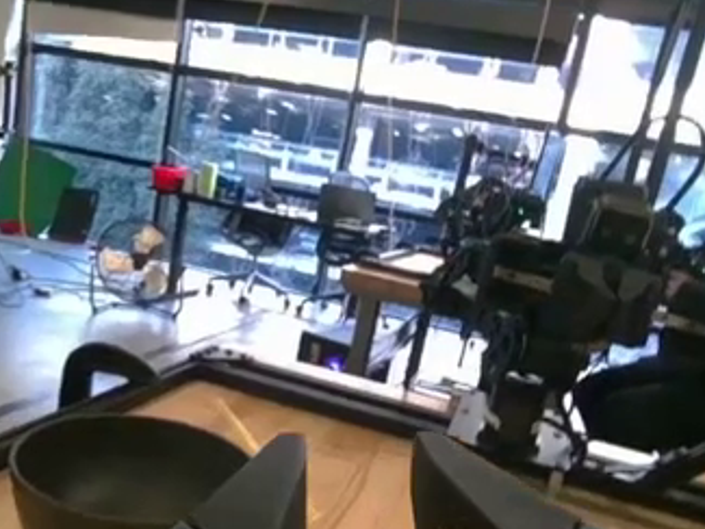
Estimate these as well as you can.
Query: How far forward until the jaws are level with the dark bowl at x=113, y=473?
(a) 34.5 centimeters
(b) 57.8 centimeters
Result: (a) 34.5 centimeters
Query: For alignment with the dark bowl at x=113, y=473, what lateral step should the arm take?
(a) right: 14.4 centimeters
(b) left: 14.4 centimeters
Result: (b) left: 14.4 centimeters
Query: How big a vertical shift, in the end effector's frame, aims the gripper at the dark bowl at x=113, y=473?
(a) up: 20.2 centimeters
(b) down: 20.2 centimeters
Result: (b) down: 20.2 centimeters
